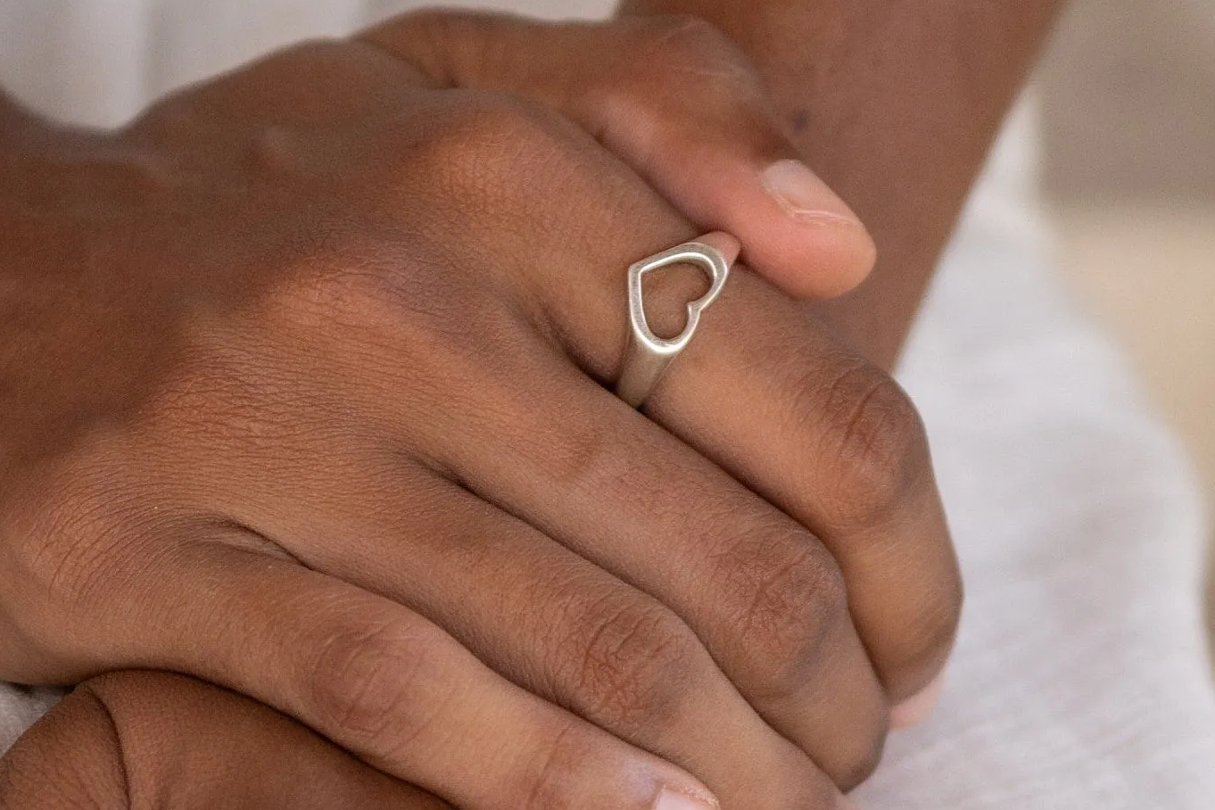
Question: The silver ring at 643,337 is how far from the camera? Report lengths in millimetres.
Answer: Estimated at 246 mm.

